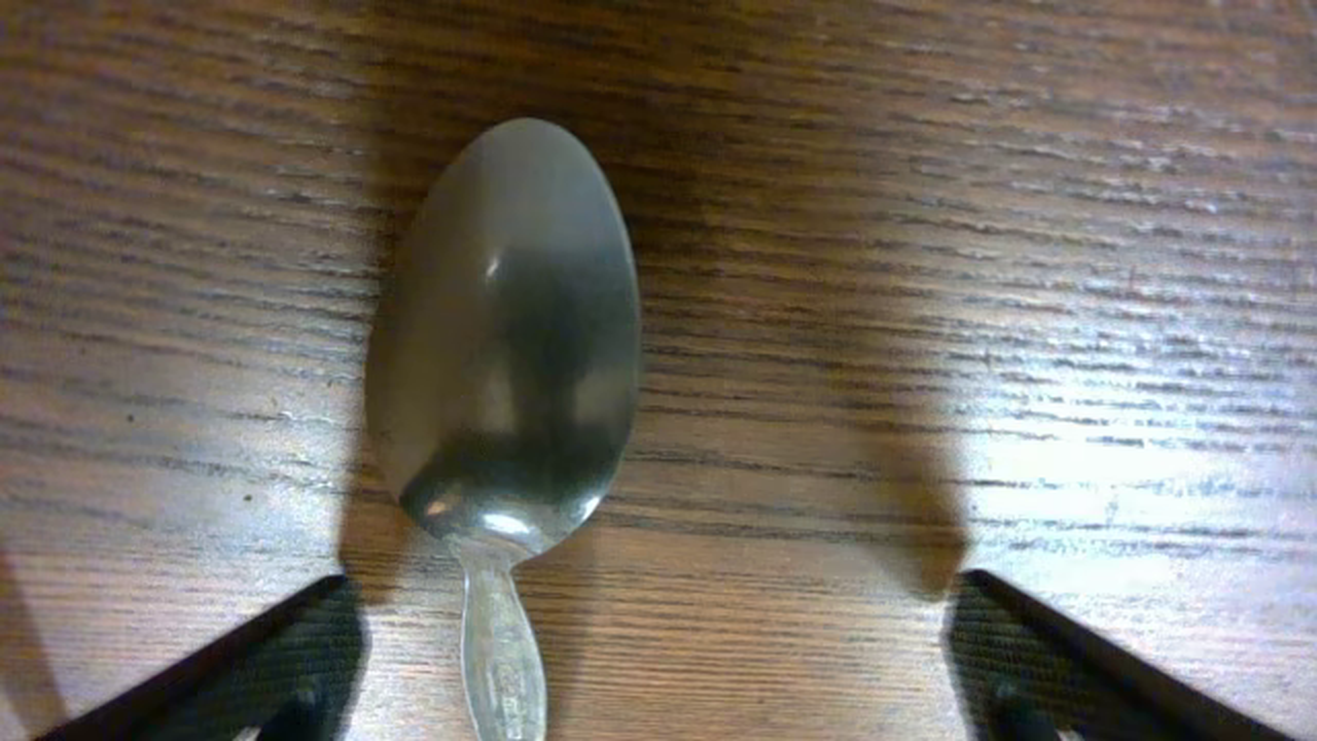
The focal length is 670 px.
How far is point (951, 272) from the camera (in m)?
0.073
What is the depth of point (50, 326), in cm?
7.5
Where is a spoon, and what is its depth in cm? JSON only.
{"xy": [505, 340], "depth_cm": 6.1}
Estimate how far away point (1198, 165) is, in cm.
6.7
